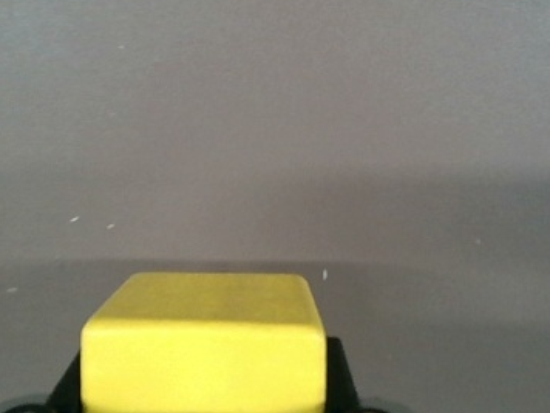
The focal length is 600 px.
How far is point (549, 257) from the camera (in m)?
0.214
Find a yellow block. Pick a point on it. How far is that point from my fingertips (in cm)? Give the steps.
Where the fingertips would meet: at (217, 370), depth ≈ 16.4 cm
Yellow block: at (203, 365), depth ≈ 12.0 cm
Ahead = object depth - fingertip depth = 12.0 - 16.4 = -4.4 cm
Right of the fingertips ≈ 0.0 cm
Down from the fingertips ≈ -1.7 cm
Distance = √(ahead² + right² + down²) = √((-4.4)² + 0.0² + (-1.7)²) = 4.7 cm
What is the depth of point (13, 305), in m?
0.217
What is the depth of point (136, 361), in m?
0.121
